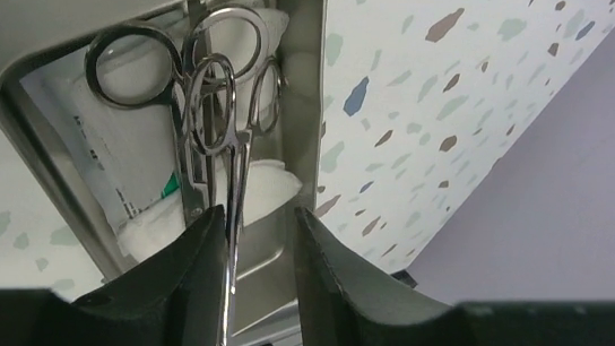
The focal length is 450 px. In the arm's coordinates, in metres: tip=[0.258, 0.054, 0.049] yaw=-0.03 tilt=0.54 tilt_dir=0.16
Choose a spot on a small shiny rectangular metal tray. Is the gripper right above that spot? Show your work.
Small shiny rectangular metal tray: pixel (51, 16)
Where the gripper would land: (223, 171)
Error right in the image ≈ -0.039 m
Error up in the image ≈ 0.074 m
Image right, in the arm's axes = (cos(yaw), sin(yaw)) = (cos(-0.03), sin(-0.03)) = (1.000, -0.030)
Image up, in the arm's axes = (-sin(yaw), cos(yaw)) = (0.030, 1.000)
Move = error right · image right + error up · image up = -0.039 · (1.000, -0.030) + 0.074 · (0.030, 1.000) = (-0.037, 0.075) m
Target = tip + move = (0.258, 0.054) + (-0.037, 0.075) = (0.221, 0.129) m
Distance to move = √((-0.037)² + 0.075²) = 0.084 m
Lined up (within 0.02 m)? 0.084 ≥ 0.02, so no
